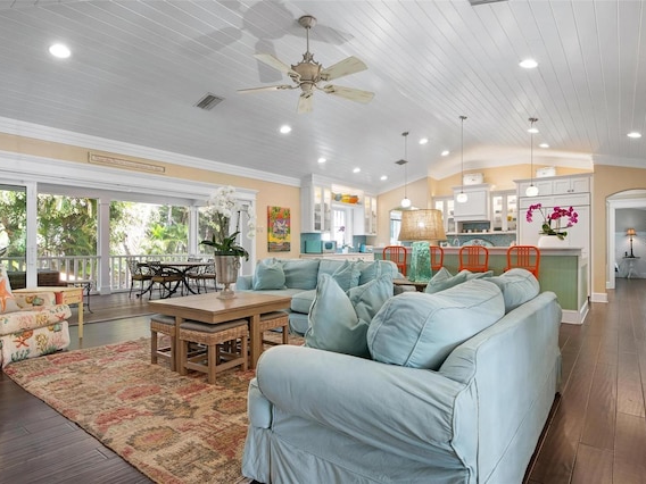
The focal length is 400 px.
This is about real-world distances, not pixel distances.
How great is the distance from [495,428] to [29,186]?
20.1 feet

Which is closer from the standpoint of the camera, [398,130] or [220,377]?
[220,377]

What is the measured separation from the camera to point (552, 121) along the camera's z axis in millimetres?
6123

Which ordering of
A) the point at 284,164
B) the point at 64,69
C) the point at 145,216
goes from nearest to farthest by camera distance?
the point at 64,69 → the point at 284,164 → the point at 145,216

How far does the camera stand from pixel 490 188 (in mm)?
9867

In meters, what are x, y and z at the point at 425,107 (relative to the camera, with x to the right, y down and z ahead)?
(1.65, -2.16, 6.38)

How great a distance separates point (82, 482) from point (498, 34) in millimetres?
4351

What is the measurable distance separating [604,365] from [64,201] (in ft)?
33.1

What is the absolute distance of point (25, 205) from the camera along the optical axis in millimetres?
5277

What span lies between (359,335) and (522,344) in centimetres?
75

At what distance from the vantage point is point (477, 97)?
5556 millimetres

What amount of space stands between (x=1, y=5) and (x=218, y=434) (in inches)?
113

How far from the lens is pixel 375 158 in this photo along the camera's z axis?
8.94 metres

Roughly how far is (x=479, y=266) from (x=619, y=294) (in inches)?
195

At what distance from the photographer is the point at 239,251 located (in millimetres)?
3509

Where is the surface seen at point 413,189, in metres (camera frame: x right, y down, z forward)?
(2.44, -1.43, 10.76)

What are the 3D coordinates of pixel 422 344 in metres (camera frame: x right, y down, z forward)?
(0.34, 0.36, 1.38)

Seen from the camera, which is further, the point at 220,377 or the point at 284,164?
the point at 284,164

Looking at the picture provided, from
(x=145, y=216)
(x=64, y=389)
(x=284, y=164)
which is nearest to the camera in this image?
(x=64, y=389)

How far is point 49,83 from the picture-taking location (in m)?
4.52

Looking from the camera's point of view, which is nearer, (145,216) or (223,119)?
(223,119)

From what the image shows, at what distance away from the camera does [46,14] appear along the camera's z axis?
3.56 meters

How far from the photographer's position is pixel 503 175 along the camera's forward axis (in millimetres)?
9887
